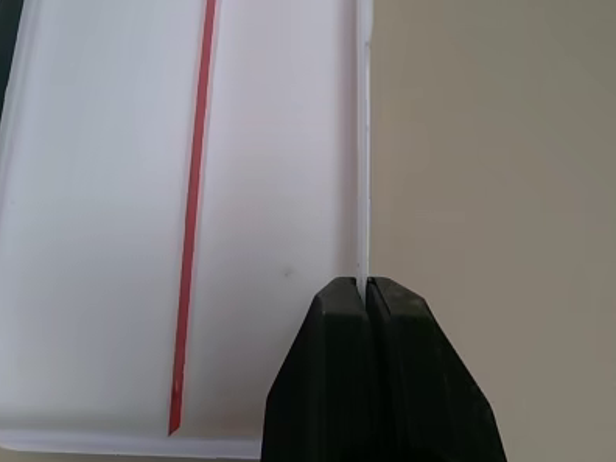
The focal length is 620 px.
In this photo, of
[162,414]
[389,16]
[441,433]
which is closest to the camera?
[441,433]

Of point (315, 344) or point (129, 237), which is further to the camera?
point (129, 237)

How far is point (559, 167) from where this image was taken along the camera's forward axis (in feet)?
0.510

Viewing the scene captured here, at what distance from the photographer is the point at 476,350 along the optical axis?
140 millimetres

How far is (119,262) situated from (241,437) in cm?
4.7

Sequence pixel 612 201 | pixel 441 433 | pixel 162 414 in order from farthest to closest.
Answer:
pixel 612 201 → pixel 162 414 → pixel 441 433

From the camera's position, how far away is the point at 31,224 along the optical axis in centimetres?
13.8

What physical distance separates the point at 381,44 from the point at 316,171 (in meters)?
0.052

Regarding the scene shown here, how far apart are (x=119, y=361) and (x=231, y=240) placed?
0.116ft

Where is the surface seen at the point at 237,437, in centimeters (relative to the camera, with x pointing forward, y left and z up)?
(12.4, 1.5, -4.3)

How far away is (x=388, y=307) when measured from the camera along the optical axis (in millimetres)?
103

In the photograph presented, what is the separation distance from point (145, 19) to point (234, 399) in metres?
0.096

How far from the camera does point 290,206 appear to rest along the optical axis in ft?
0.461

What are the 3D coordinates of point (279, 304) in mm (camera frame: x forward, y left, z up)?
(133, 6, -16)

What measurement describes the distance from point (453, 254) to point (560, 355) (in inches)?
1.33

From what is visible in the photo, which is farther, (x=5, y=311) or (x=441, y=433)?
(x=5, y=311)

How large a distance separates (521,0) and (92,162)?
0.124 meters

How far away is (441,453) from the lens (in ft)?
0.242

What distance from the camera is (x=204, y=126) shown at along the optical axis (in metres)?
0.147

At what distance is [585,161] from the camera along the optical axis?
155mm

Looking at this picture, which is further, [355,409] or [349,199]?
[349,199]

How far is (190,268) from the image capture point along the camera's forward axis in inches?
5.33

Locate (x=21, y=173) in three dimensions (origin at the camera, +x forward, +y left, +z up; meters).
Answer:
(0.143, 0.066, 0.013)
